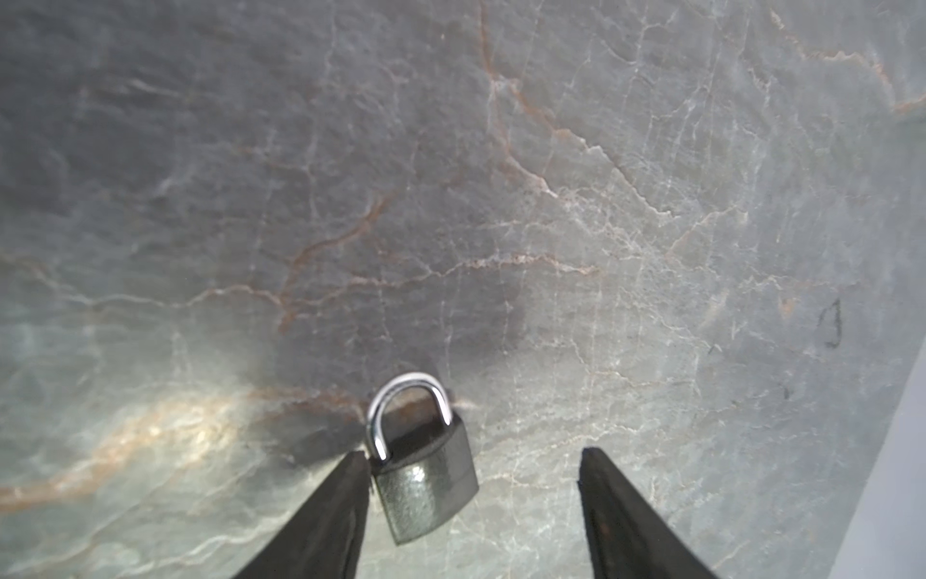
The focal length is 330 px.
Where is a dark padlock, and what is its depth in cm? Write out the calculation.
Pixel: (422, 471)
Edge pixels: (394, 378), (442, 523)
Size in pixels = sqrt((442 - 394)**2 + (523 - 378)**2) = 153 px
Actual size ~ 4.9 cm
Depth = focal length * actual size / size in pixels = 330 * 4.9 / 153 = 10.6 cm
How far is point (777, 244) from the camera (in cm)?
18.9
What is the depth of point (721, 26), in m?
0.140
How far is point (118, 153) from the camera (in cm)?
7.1
